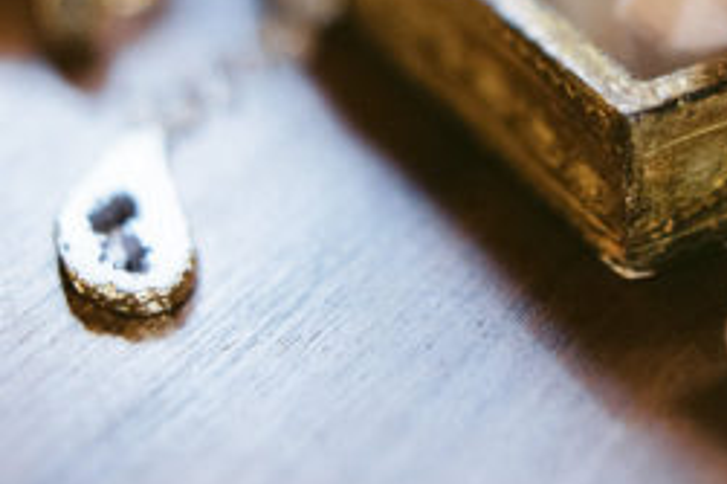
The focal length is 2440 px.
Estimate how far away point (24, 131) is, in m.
0.37
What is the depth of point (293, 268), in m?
0.34
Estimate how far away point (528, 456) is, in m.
0.31
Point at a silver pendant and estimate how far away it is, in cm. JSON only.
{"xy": [128, 230], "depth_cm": 34.2}
